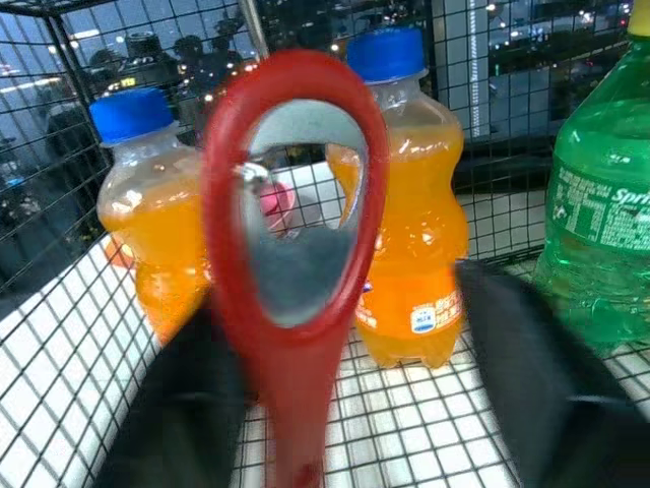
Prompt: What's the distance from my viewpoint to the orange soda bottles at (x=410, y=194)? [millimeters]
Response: 172

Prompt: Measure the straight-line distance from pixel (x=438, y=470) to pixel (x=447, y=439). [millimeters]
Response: 16

